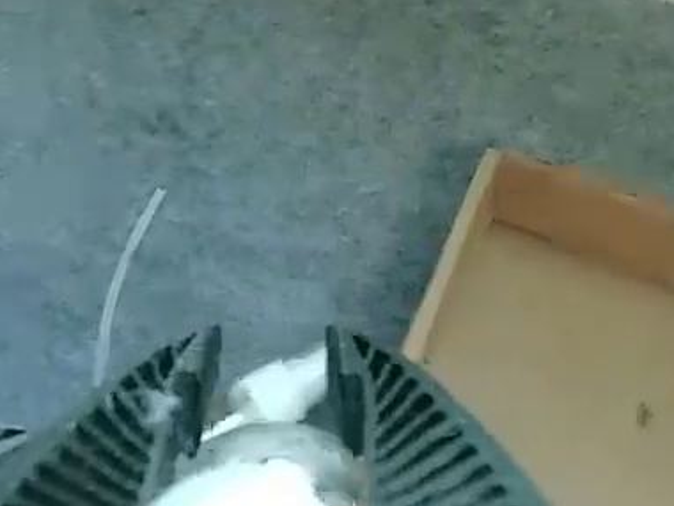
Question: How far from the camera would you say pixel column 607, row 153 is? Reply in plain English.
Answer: Relative to the camera, pixel column 607, row 153 sits at a depth of 34.8cm.

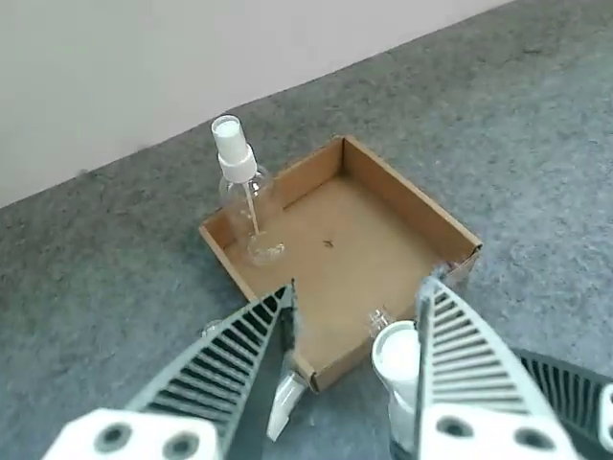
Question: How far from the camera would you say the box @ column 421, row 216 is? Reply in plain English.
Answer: Relative to the camera, the box @ column 421, row 216 sits at a depth of 34.3cm.

